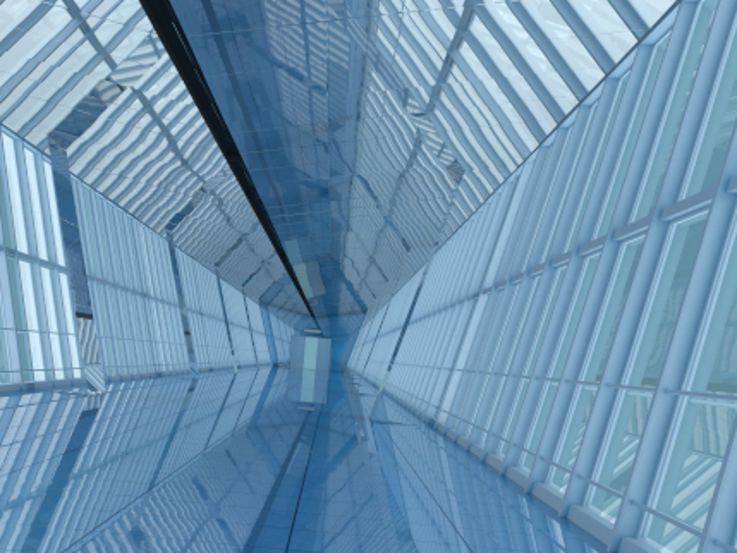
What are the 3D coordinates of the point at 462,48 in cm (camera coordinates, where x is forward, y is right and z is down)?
(1500, 98, -230)

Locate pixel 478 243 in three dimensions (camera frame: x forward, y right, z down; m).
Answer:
(26.14, 1.90, -0.63)

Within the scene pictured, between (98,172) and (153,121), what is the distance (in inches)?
485

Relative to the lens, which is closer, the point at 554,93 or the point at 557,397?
the point at 557,397

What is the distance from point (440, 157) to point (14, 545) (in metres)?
17.1

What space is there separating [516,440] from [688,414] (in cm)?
599

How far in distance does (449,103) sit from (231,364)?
46.3 metres

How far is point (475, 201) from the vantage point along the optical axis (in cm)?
2618

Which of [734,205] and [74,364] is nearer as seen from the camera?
[734,205]

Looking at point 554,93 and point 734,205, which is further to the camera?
point 554,93

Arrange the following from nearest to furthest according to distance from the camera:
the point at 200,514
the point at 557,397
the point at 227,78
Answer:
1. the point at 200,514
2. the point at 557,397
3. the point at 227,78

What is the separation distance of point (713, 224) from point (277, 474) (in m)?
4.79

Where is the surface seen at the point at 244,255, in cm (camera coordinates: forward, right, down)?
(4821, -398, -75)

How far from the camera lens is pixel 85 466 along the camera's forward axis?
469 inches

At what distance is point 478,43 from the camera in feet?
48.6

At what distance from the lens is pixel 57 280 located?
25949mm

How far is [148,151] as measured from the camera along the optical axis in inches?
939

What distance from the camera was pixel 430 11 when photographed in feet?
42.8

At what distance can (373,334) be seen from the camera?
211ft

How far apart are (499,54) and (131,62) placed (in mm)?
3888

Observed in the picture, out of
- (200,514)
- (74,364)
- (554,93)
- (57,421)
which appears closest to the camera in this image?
(200,514)

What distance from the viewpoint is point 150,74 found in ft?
50.7

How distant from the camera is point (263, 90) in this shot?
1605 cm
